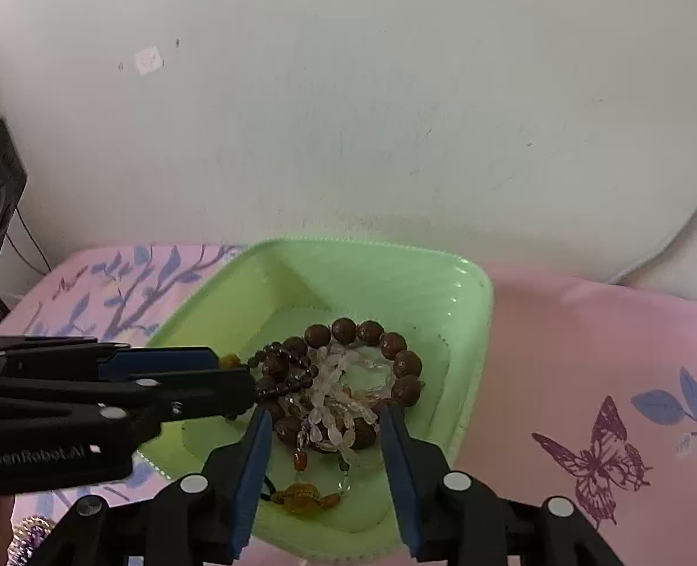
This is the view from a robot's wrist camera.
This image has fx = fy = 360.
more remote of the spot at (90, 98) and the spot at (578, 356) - the spot at (90, 98)
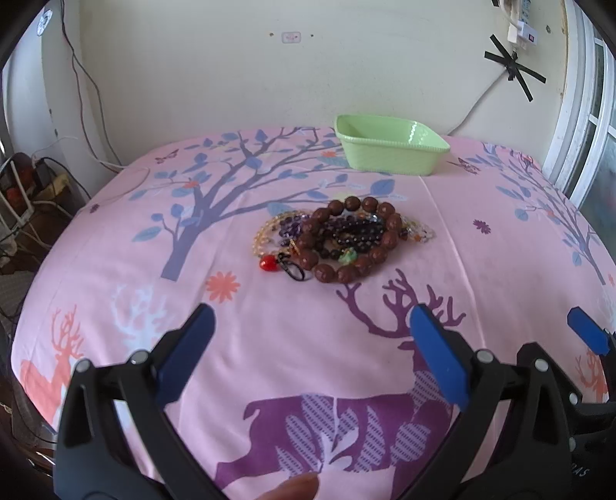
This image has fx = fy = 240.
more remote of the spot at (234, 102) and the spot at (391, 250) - the spot at (234, 102)
